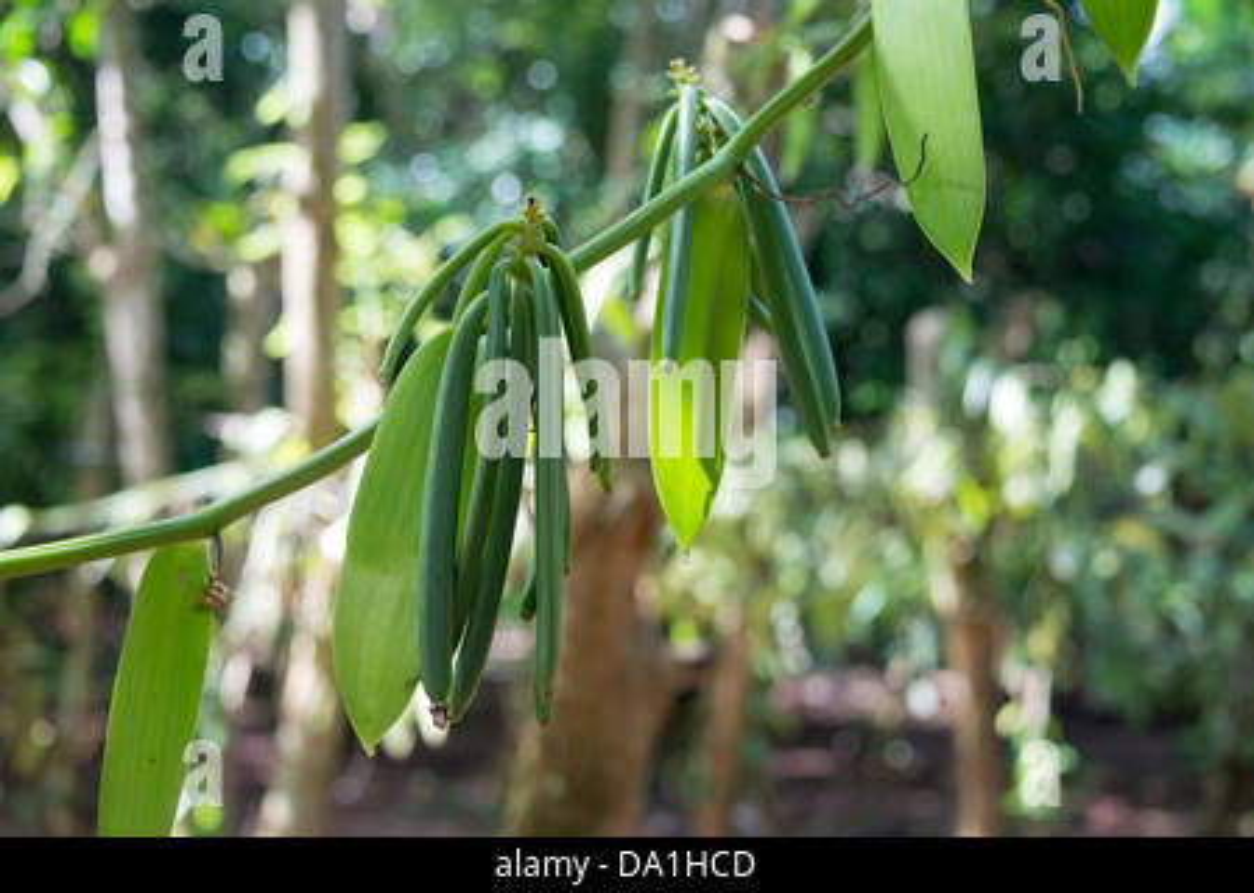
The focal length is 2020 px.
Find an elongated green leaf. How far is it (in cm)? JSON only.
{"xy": [389, 559], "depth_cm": 71.4}
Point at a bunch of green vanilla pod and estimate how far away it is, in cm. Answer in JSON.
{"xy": [462, 486], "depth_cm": 71.7}
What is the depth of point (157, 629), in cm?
78.5
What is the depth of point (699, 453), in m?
0.805
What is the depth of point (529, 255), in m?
0.711
